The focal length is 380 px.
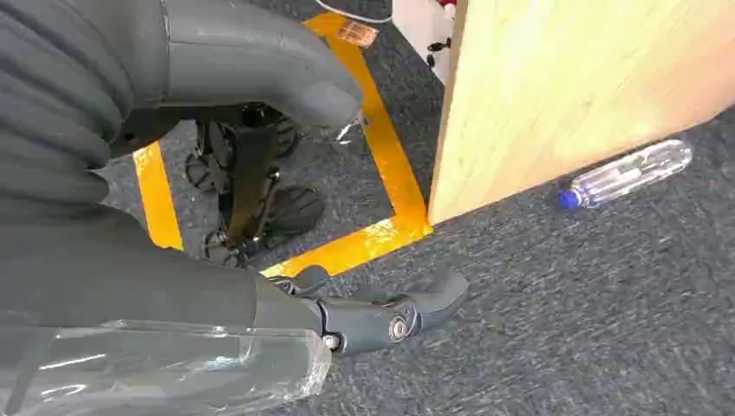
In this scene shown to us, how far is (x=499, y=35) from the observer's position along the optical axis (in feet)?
0.920

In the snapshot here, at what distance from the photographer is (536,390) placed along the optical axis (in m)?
0.617

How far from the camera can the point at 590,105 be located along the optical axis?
463 mm

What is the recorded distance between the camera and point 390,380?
0.646 meters

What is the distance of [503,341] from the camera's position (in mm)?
649

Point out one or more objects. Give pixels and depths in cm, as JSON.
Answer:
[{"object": "plastic bottle", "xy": [629, 173], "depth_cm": 68.4}]

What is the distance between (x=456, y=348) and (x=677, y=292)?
397mm

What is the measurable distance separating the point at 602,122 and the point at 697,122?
14.64 inches

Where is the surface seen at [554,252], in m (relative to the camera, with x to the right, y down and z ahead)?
(0.346, 0.078, 0.694)

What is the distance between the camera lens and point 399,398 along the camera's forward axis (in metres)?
0.634

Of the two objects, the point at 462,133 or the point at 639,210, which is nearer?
the point at 462,133

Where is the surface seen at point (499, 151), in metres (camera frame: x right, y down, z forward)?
(0.174, -0.079, 0.496)

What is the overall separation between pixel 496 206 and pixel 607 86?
0.334m

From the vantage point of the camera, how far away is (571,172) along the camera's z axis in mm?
741

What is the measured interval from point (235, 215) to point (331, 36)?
1.805 ft

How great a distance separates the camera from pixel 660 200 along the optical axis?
70.4 cm

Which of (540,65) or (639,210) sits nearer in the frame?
(540,65)

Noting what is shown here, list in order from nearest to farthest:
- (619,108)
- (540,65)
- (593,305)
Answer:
(540,65), (619,108), (593,305)
